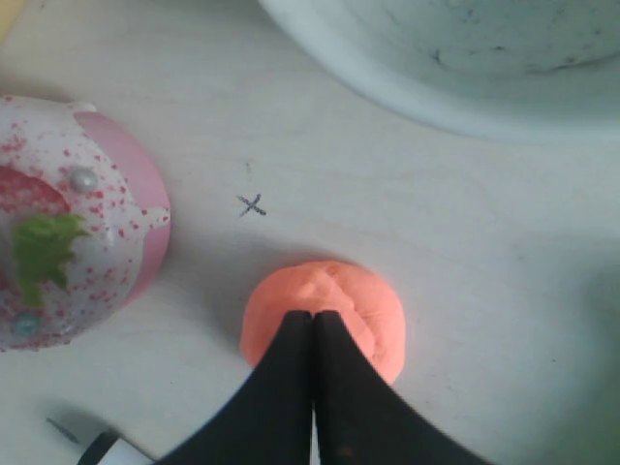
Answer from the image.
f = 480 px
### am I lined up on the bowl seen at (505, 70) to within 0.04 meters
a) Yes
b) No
b

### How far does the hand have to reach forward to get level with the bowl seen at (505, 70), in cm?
2.2 centimeters

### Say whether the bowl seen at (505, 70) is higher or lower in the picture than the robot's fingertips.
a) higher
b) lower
a

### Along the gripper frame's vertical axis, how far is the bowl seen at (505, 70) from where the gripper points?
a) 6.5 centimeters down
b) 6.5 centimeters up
b

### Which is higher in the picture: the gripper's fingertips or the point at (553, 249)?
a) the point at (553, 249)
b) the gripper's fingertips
a

